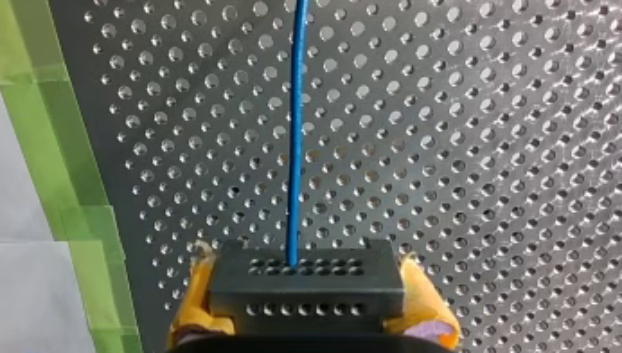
distance from camera to the spot at (488, 179): 38.5 cm
range to the spot at (364, 26): 35.3 cm
distance between the spot at (581, 231) and the spot at (364, 26): 21.6 cm
lens-to-spot at (581, 231) distance: 39.8 cm
distance camera to the spot at (79, 240): 40.8 cm
camera range to the spot at (101, 132): 37.9 cm
3D dist the spot at (549, 294) to the spot at (324, 208): 18.6 cm
